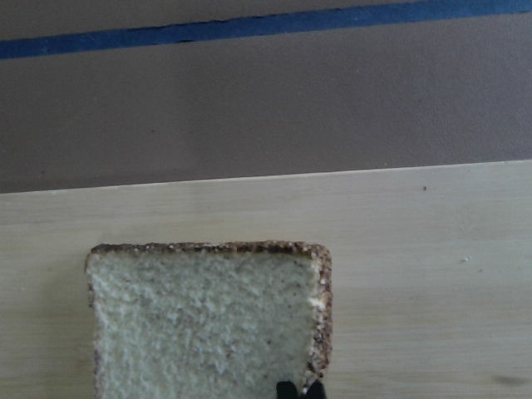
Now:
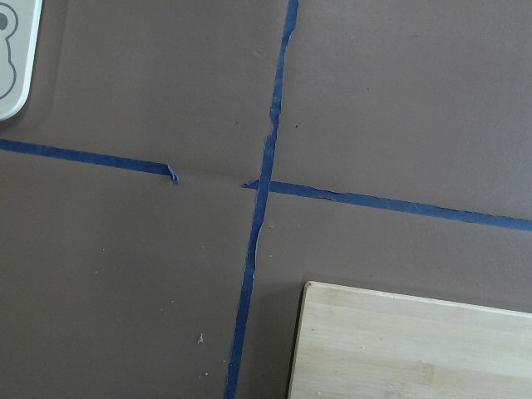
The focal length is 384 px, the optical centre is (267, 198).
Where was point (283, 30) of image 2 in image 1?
out of view
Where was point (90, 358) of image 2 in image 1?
out of view
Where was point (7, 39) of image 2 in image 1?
out of view
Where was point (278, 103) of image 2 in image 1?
out of view
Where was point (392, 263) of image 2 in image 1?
[72, 141]
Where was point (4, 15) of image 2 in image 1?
out of view
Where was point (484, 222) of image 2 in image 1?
[211, 36]
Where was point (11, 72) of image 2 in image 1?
out of view
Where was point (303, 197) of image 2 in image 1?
out of view
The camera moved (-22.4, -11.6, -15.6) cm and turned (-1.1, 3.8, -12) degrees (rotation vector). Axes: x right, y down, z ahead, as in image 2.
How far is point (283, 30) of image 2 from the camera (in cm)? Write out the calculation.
Match in image 1: out of view, so can't triangulate
Depth ≈ 35.5 cm
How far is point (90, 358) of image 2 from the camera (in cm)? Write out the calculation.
Match in image 1: out of view, so can't triangulate
Depth ≈ 35.3 cm
